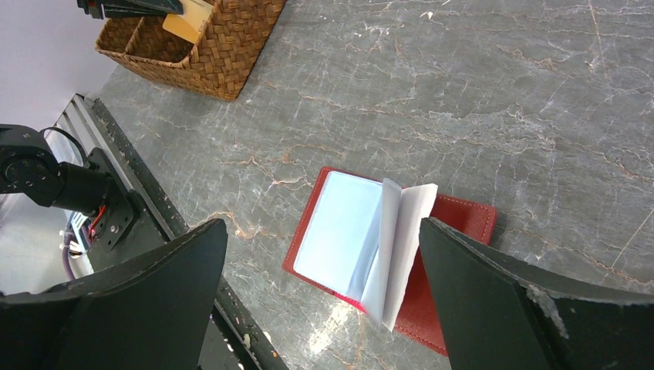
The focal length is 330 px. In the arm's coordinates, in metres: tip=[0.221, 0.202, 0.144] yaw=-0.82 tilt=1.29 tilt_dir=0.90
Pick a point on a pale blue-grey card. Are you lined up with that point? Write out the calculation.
Pale blue-grey card: at (339, 231)
Where the gripper would land if lowered straight down: (389, 256)
Gap right in the image ≈ -0.050 m
Gap up in the image ≈ 0.029 m
Image right, in the arm's axes = (cos(yaw), sin(yaw)) = (cos(-0.82), sin(-0.82)) = (0.682, -0.731)
Image up, in the arm's axes = (-sin(yaw), cos(yaw)) = (0.731, 0.682)
Move = gap right * image right + gap up * image up = -0.050 * (0.682, -0.731) + 0.029 * (0.731, 0.682) = (-0.013, 0.056) m
Target = tip + move = (0.221, 0.202) + (-0.013, 0.056) = (0.208, 0.258) m
Length of the move = sqrt((-0.013)^2 + 0.056^2) = 0.057 m
Lined up (within 0.02 m)? 0.057 >= 0.02, so no
